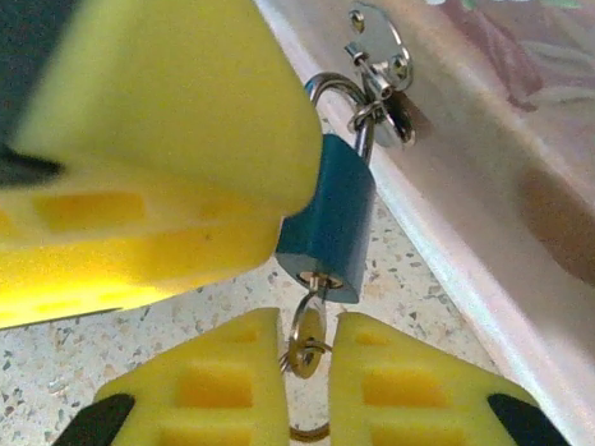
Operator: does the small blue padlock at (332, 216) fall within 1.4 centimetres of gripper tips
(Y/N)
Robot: N
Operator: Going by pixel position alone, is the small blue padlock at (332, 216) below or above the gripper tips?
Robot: above
